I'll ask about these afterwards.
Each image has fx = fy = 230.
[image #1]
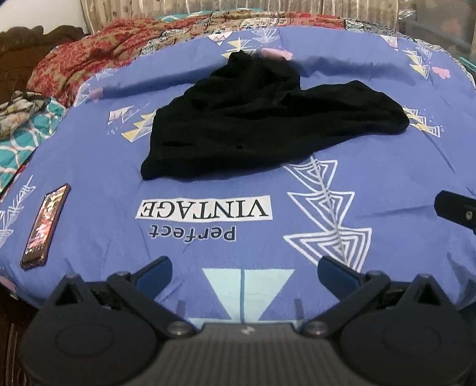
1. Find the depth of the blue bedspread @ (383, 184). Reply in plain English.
That's 25.7 centimeters.
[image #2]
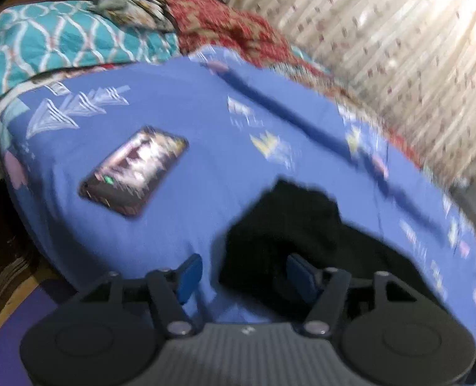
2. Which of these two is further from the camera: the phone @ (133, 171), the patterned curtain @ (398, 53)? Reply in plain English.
The patterned curtain is further.
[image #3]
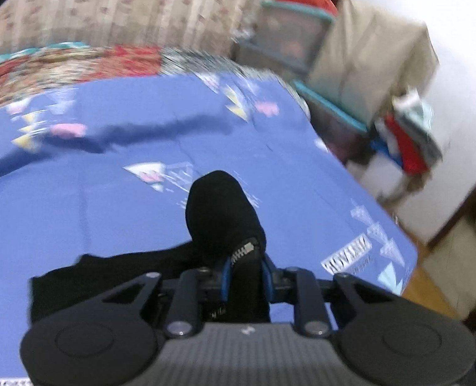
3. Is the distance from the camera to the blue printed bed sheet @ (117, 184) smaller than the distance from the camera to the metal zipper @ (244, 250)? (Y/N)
N
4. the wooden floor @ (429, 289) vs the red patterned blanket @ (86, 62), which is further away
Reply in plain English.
Looks like the wooden floor.
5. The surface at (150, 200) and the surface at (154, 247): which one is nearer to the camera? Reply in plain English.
the surface at (154, 247)
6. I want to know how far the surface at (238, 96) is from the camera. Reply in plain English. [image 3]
68.7 centimeters from the camera.
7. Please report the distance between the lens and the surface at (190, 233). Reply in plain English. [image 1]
Roughly 24.5 centimeters from the viewpoint.
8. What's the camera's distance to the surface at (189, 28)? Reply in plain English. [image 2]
I'd estimate 61.8 centimeters.
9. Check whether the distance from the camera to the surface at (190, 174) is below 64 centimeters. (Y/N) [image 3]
Y
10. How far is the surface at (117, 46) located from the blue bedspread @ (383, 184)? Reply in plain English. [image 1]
Estimated: 101.3 centimeters.
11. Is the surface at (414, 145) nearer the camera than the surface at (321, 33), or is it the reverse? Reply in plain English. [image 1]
That's the surface at (414, 145).
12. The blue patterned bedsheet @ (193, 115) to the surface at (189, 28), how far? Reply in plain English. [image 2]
Somewhere around 48.1 centimeters.
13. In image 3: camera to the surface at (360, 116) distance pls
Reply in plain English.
The camera is 67.4 centimeters from the surface at (360, 116).
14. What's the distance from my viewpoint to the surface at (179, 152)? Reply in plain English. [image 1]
28.9 centimeters, roughly.
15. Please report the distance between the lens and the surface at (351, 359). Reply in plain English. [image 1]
Close to 4.1 centimeters.
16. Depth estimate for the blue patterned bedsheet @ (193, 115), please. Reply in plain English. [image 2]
39.1 centimeters.
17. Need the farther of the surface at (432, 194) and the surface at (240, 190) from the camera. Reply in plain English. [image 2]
The surface at (432, 194), it's more distant.
